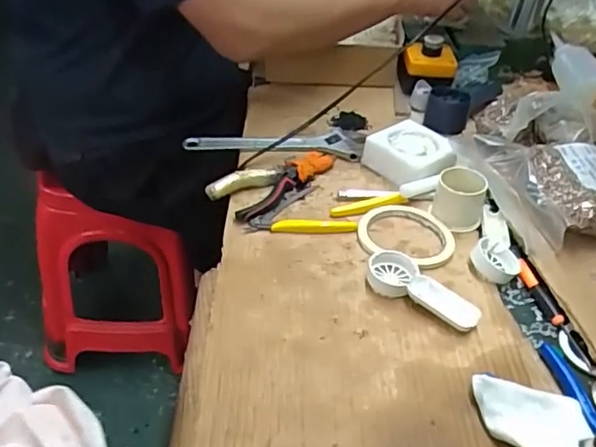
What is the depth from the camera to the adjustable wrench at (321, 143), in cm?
71.2
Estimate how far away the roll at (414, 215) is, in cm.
58.6
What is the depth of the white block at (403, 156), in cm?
67.7
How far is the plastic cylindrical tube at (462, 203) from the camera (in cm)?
59.9
